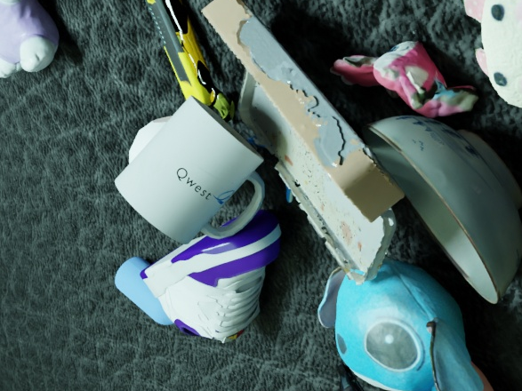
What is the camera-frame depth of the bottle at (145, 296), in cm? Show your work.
Edges: (131, 257), (160, 324)
Real size parallel to the image plane ≈ 8.8 cm
Size in pixels = √((160 - 131)² + (324 - 257)²) = 73 px
Focal length ≈ 820 px
Depth = focal length · real size / size in pixels = 820 · 8.8 / 73 = 98.8 cm
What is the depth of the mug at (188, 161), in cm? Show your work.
Edges: (231, 126), (145, 219)
Real size parallel to the image plane ≈ 10.9 cm
Size in pixels = √((231 - 145)² + (219 - 126)²) = 127 px
Depth = focal length · real size / size in pixels = 820 · 10.9 / 127 = 70.4 cm
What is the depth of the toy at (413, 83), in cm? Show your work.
Edges: (345, 56), (469, 110)
Real size parallel to the image plane ≈ 9.4 cm
Size in pixels = √((469 - 345)² + (110 - 56)²) = 135 px
Depth = focal length · real size / size in pixels = 820 · 9.4 / 135 = 57.1 cm
